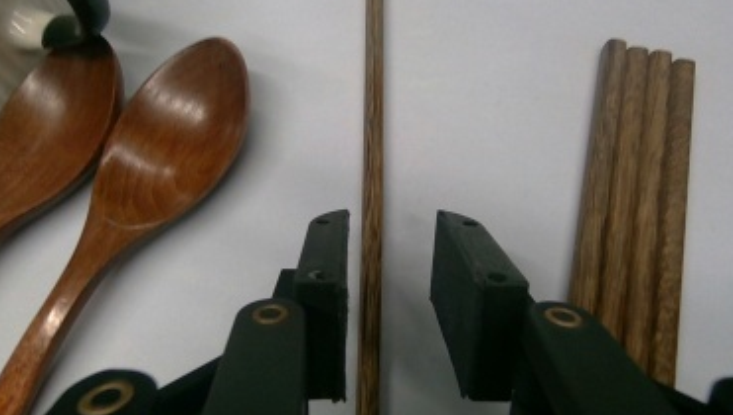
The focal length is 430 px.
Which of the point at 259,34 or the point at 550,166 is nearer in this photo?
the point at 550,166

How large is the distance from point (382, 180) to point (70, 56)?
0.112 metres

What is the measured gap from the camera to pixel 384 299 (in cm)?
12.1

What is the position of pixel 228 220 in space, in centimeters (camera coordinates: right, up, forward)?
(-4.3, -0.4, 13.1)

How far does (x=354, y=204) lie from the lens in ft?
0.438

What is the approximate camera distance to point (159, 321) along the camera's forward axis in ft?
0.389

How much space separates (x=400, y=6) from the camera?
0.169m

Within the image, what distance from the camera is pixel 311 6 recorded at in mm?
171

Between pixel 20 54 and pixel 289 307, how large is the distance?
0.462ft

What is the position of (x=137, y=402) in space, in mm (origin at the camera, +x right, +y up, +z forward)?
(-29, -25, 53)

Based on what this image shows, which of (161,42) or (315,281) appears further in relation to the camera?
(161,42)

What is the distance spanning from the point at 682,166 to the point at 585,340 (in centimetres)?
9.6

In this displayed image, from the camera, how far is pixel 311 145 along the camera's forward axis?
143 millimetres

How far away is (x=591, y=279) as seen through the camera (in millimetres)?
117

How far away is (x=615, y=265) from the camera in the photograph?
11.8 cm

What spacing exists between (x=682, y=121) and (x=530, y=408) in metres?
0.115

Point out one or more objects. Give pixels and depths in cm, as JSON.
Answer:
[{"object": "single chopstick", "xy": [372, 125], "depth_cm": 14.5}]

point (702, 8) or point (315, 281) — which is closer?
point (315, 281)
